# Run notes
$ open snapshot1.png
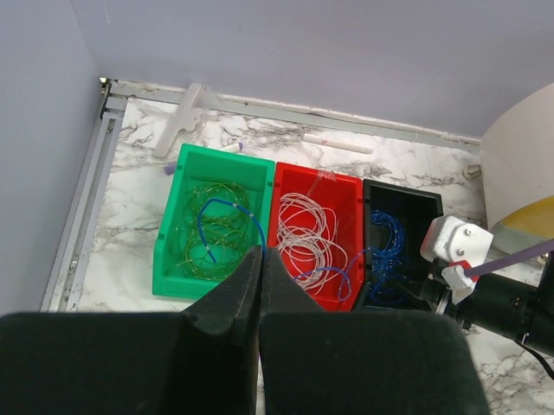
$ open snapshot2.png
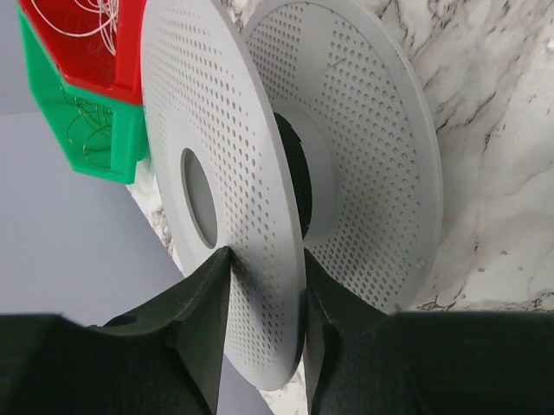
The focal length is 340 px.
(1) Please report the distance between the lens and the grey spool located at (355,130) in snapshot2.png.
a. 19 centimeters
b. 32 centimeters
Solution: a
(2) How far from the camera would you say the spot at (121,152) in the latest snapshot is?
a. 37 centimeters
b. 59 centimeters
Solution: a
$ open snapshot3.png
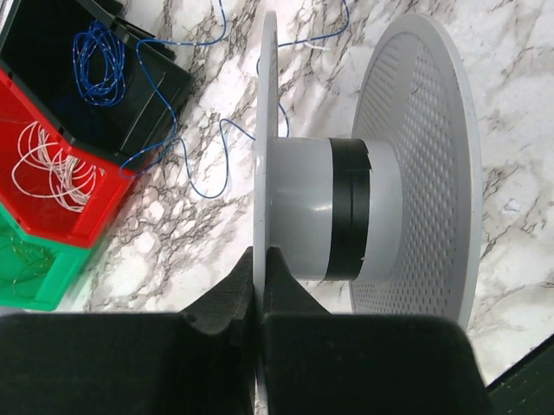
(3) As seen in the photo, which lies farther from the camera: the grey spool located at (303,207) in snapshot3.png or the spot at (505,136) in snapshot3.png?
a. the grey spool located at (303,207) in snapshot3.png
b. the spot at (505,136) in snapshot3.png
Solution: b
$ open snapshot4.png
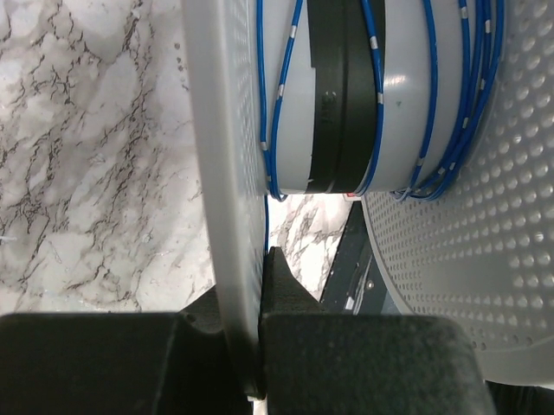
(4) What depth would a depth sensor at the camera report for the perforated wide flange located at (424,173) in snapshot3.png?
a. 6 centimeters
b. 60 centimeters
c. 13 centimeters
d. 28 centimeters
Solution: c
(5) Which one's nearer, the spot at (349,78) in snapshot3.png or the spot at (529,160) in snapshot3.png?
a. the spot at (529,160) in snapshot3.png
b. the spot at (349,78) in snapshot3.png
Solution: a
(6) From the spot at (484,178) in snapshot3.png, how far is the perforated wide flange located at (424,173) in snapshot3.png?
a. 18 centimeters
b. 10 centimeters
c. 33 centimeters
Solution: a
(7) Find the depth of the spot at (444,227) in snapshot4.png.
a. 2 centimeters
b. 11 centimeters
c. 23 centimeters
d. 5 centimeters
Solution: b
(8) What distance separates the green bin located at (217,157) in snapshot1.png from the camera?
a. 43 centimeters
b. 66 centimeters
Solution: a
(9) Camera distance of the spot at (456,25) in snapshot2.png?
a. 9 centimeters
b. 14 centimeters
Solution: b
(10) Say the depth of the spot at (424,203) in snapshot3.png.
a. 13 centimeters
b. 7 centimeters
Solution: a
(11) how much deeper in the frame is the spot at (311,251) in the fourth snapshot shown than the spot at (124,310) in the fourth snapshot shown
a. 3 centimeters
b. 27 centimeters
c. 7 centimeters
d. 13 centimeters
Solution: d
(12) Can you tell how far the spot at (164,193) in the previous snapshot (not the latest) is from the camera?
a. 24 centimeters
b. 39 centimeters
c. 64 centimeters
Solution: b
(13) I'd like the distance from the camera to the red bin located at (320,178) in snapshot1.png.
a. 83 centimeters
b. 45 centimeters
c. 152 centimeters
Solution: b
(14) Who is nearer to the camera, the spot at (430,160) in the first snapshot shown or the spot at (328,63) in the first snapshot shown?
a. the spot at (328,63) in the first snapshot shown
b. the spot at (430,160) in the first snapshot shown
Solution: a
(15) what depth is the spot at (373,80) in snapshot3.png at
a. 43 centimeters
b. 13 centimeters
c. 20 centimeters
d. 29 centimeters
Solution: c
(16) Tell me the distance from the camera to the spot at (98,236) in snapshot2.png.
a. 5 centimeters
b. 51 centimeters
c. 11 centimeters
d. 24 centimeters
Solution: b
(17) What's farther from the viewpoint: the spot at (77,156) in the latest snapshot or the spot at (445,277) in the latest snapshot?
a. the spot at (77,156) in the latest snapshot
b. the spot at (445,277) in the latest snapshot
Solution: a
